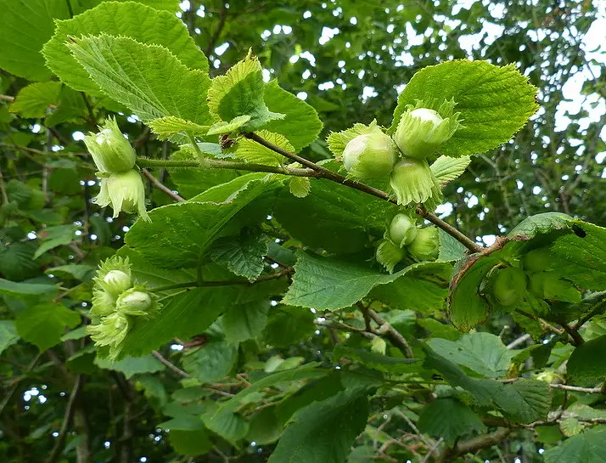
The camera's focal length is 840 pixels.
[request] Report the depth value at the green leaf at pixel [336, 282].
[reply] Around 33.1 centimetres
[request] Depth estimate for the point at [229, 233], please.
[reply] Around 37.5 centimetres
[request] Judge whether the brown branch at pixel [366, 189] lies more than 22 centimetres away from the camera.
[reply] Yep
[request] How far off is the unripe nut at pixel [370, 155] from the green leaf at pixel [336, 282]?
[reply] Around 5.9 centimetres
